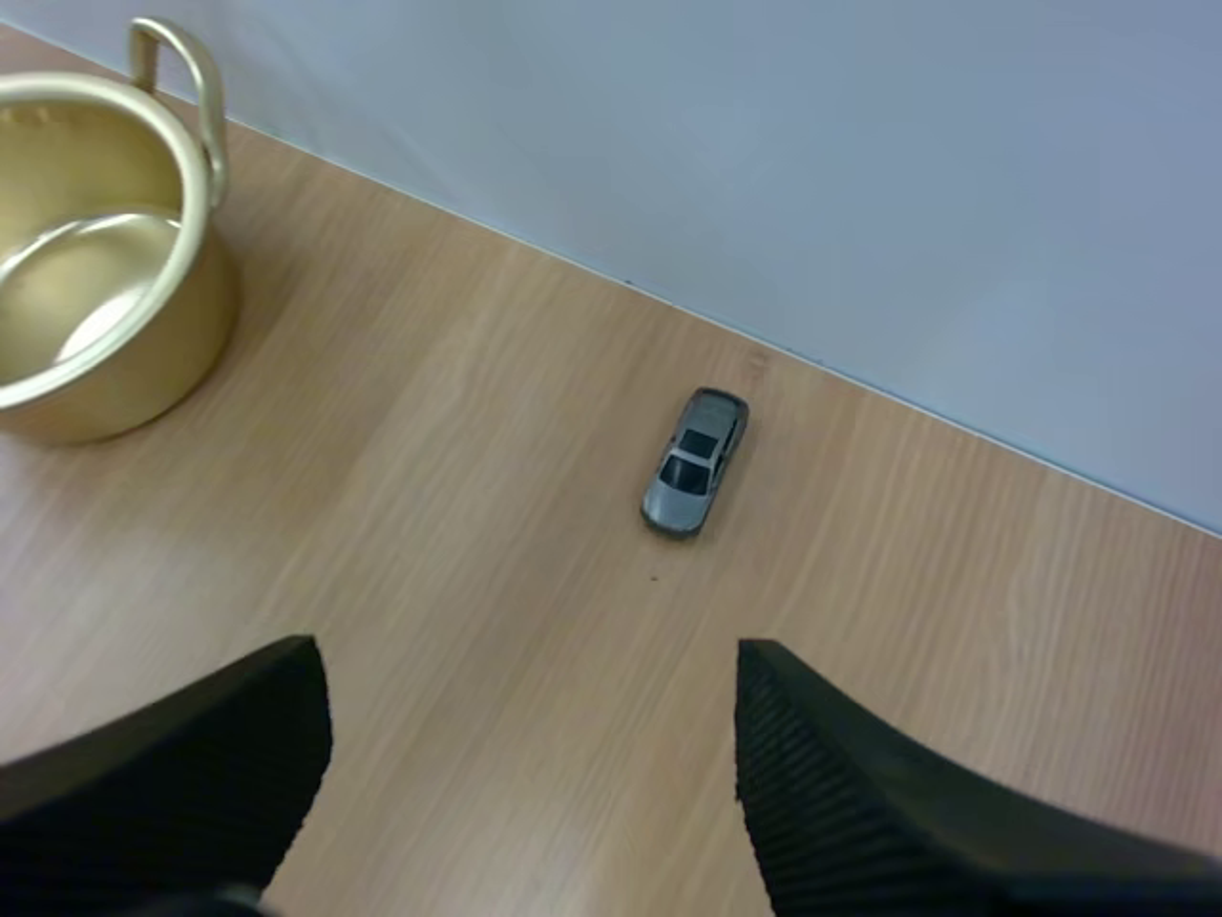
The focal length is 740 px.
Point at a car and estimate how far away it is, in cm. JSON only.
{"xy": [711, 428], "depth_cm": 30.4}
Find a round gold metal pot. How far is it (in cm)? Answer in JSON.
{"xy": [117, 272], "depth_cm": 35.9}
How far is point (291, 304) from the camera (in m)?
0.357
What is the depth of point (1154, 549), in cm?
30.0
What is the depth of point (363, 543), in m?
0.312
